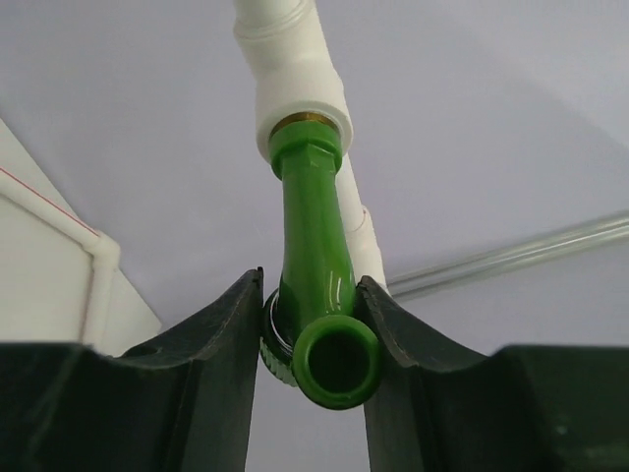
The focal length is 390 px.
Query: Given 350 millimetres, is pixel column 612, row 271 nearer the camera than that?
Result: no
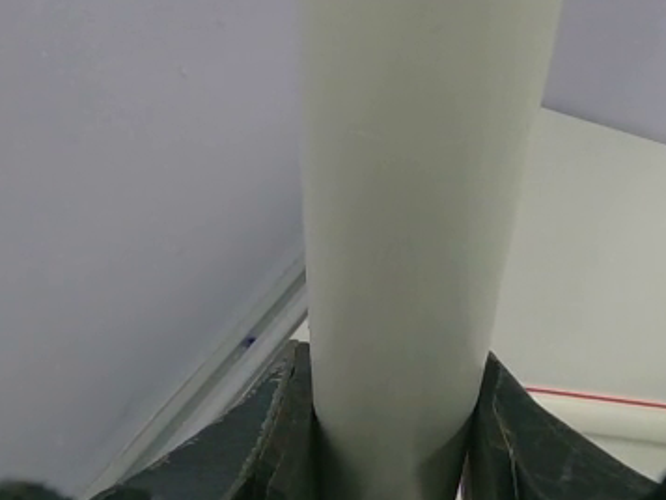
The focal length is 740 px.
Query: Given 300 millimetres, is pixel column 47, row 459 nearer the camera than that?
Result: no
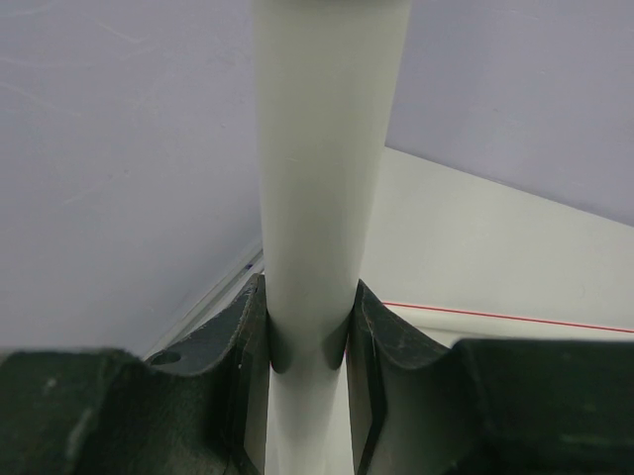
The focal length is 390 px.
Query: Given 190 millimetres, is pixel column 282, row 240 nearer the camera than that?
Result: yes
